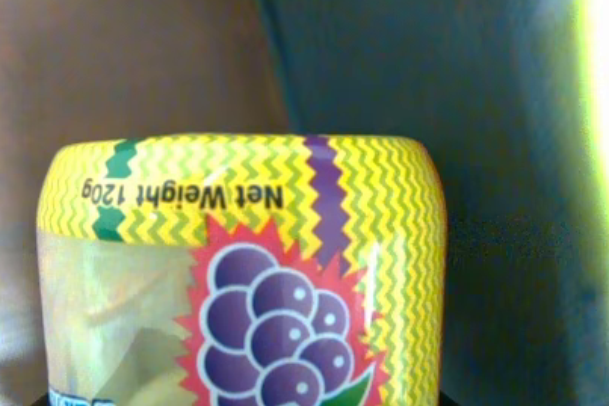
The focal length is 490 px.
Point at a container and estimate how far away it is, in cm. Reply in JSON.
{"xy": [242, 249], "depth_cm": 5.8}
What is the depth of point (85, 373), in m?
0.062
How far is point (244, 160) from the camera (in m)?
0.060
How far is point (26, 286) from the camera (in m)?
0.125
